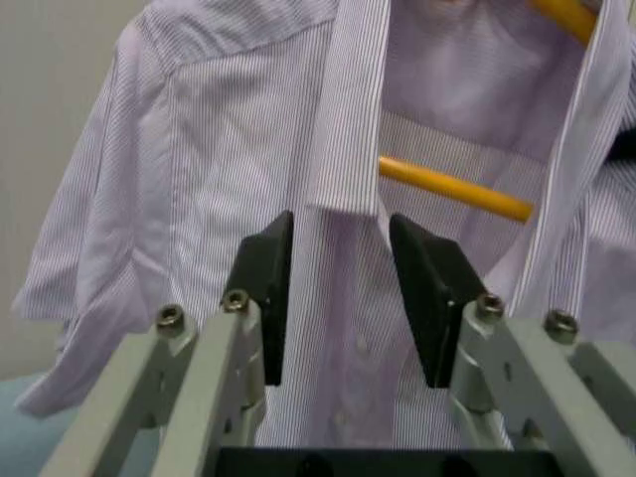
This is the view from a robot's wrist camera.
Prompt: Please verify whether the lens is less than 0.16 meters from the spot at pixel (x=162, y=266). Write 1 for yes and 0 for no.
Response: 0

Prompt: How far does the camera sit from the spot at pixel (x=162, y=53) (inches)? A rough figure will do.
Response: about 9 inches

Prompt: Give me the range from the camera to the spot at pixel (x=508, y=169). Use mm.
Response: about 216 millimeters

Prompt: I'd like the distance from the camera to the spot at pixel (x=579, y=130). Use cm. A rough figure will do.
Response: about 17 centimeters

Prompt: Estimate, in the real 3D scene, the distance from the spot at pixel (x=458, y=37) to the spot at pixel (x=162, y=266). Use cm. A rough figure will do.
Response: about 25 centimeters

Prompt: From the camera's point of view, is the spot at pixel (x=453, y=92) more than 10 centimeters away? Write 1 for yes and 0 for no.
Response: 1

